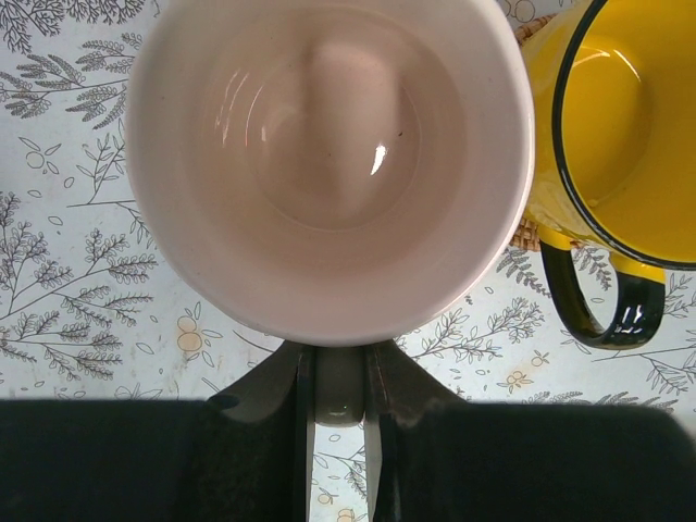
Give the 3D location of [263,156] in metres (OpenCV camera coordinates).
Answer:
(-0.025, -0.032, 0.123)

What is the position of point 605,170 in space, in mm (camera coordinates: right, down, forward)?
(115, -44, 189)

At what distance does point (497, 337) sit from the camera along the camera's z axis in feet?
0.729

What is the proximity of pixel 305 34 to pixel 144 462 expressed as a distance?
10.7 cm

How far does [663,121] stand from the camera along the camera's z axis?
0.175 meters

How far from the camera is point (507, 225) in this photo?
0.091m

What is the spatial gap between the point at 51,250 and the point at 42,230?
0.011m

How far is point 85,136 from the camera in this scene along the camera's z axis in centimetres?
19.5

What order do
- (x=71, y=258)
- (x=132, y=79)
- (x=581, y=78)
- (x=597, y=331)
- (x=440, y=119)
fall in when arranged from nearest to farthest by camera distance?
(x=132, y=79) → (x=440, y=119) → (x=597, y=331) → (x=581, y=78) → (x=71, y=258)

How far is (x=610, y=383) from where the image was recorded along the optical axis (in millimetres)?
230

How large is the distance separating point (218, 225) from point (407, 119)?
0.062 m

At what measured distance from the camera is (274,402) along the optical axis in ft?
0.235

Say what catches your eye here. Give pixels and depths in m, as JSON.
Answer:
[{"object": "coaster", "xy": [527, 233], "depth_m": 0.203}, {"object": "pale pink cup", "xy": [327, 163], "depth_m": 0.125}, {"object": "yellow cup", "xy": [620, 121], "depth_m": 0.184}]

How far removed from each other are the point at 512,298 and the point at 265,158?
0.151m

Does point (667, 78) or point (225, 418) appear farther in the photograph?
point (667, 78)

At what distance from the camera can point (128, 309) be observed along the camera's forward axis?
216 mm

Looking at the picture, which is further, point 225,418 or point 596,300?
point 596,300

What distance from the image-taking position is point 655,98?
0.177 m
